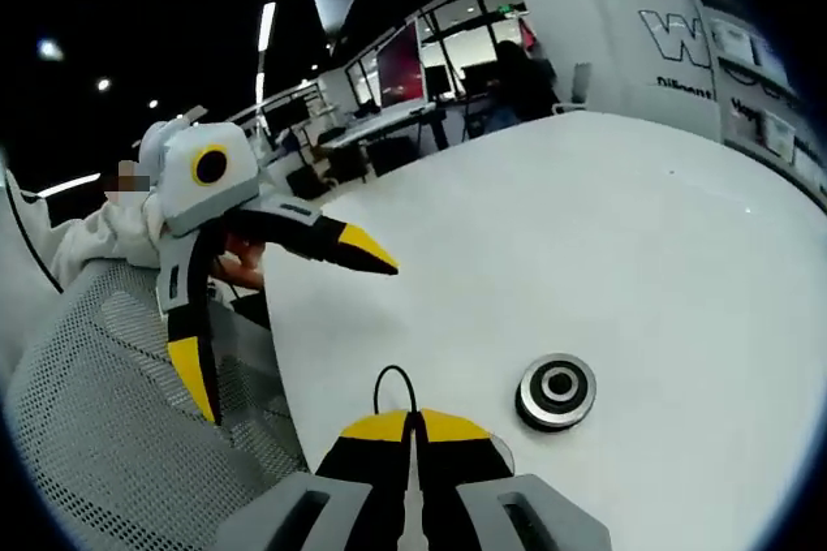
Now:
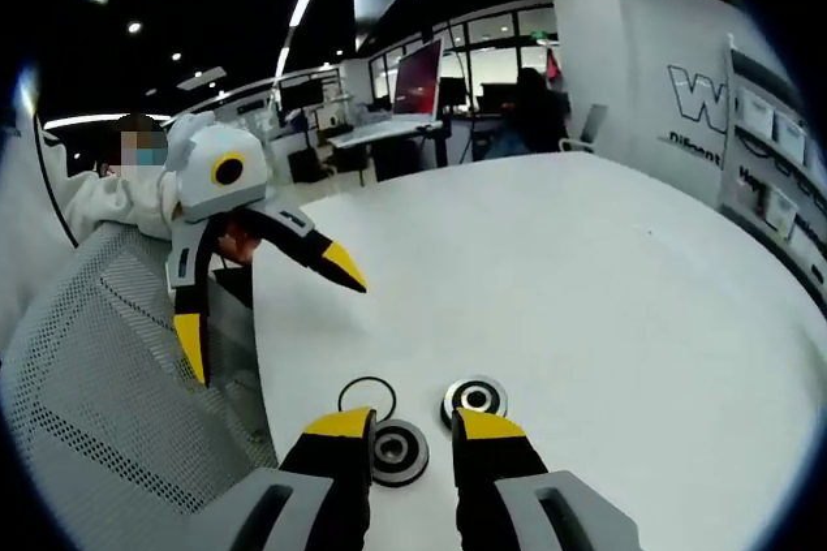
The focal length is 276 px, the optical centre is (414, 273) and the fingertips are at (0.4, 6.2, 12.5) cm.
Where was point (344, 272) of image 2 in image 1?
[367, 254]
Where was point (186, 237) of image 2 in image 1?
[175, 254]
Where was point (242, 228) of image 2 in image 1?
[241, 237]
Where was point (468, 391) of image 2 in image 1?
[549, 374]
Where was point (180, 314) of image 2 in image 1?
[174, 341]
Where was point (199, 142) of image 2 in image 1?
[174, 144]
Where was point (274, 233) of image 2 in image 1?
[277, 232]
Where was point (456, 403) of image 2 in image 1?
[537, 391]
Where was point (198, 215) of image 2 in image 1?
[186, 226]
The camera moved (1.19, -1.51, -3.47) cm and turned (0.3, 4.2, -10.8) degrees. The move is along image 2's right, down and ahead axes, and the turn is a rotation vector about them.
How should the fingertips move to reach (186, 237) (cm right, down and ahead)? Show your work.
In image 1: (175, 254)
Lens distortion: significant, but it mostly cancels in the depth
Without the rotation = (175, 254) rotated by (-0.3, -4.2, 10.8) degrees = (146, 205)
Disparity in x = 146 − 186 = -40 px
Pixels from centre = 146 − 414 = -268 px
Depth = (focal length × move right − pixels from centre × move ahead) ÷ disparity = (276 × 1.19 − (-268) × (-3.47)) ÷ (-40) = (328.44 − 929.96) ÷ (-40) = -601.52 ÷ (-40) = 15.0 cm
Right of the camera ≈ -16.7 cm
Down from the camera ≈ -2.7 cm
From the fingertips = (right, down, depth) − fingertips = (-16.7, -2.7, 15.0) − (0.4, 6.2, 12.5) = (-17.1, -8.9, 2.5) cm
Between the fingers? no
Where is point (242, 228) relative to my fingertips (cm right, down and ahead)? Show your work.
In image 1: (241, 237)
Lens distortion: too large to triangulate
Depth by eye ≈ 21.5 cm
Right of the camera ≈ -15.7 cm
Down from the camera ≈ -4.1 cm
From the fingertips = (right, down, depth) − fingertips = (-15.7, -4.1, 21.5) − (0.4, 6.2, 12.5) = (-16.1, -10.3, 9.0) cm
Between the fingers? no
